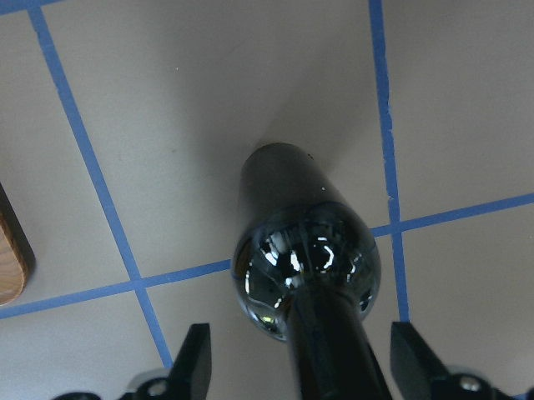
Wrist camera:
**Question:** fingertips—the bottle near (304, 267) distance? In mm, please. A rough figure will do. Reply in plain English.
**Answer:** Measured at the fingertips, my distance to the bottle near (304, 267) is 30 millimetres.

